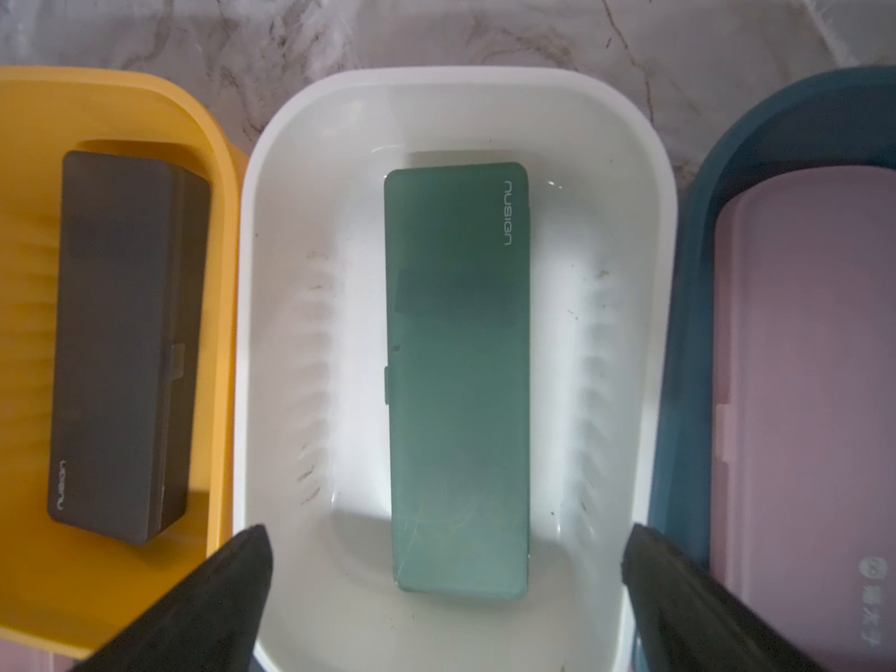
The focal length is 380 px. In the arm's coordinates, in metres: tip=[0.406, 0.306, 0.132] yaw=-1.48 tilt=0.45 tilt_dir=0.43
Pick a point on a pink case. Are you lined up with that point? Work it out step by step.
Pink case: pixel (821, 239)
Spot straight below the gripper: (480, 440)
Gap right in the picture ≈ 0.143 m
Gap up in the picture ≈ 0.086 m
Picture right, in the arm's axes = (cos(yaw), sin(yaw)) = (cos(-1.48), sin(-1.48)) = (0.091, -0.996)
Picture up, in the arm's axes = (-sin(yaw), cos(yaw)) = (0.996, 0.091)
Move = gap right * picture right + gap up * picture up = 0.143 * (0.091, -0.996) + 0.086 * (0.996, 0.091) = (0.099, -0.135) m
Goal = tip + move = (0.406, 0.306) + (0.099, -0.135) = (0.505, 0.171) m
Length of the move = sqrt(0.099^2 + (-0.135)^2) = 0.167 m
Lined up (within 0.02 m)? 0.167 >= 0.02, so no
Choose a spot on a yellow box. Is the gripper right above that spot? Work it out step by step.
Yellow box: pixel (49, 584)
Spot straight below the gripper: (480, 440)
Gap right in the picture ≈ -0.211 m
Gap up in the picture ≈ -0.070 m
Picture right, in the arm's axes = (cos(yaw), sin(yaw)) = (cos(-1.48), sin(-1.48)) = (0.091, -0.996)
Picture up, in the arm's axes = (-sin(yaw), cos(yaw)) = (0.996, 0.091)
Move = gap right * picture right + gap up * picture up = -0.211 * (0.091, -0.996) + (-0.070) * (0.996, 0.091) = (-0.089, 0.204) m
Goal = tip + move = (0.406, 0.306) + (-0.089, 0.204) = (0.317, 0.510) m
Length of the move = sqrt((-0.089)^2 + 0.204^2) = 0.223 m
Lined up (within 0.02 m)? 0.223 >= 0.02, so no
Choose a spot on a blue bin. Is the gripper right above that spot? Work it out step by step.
Blue bin: pixel (840, 120)
Spot straight below the gripper: (480, 440)
Gap right in the picture ≈ 0.131 m
Gap up in the picture ≈ 0.122 m
Picture right, in the arm's axes = (cos(yaw), sin(yaw)) = (cos(-1.48), sin(-1.48)) = (0.091, -0.996)
Picture up, in the arm's axes = (-sin(yaw), cos(yaw)) = (0.996, 0.091)
Move = gap right * picture right + gap up * picture up = 0.131 * (0.091, -0.996) + 0.122 * (0.996, 0.091) = (0.133, -0.119) m
Goal = tip + move = (0.406, 0.306) + (0.133, -0.119) = (0.539, 0.187) m
Length of the move = sqrt(0.133^2 + (-0.119)^2) = 0.178 m
Lined up (within 0.02 m)? 0.178 >= 0.02, so no
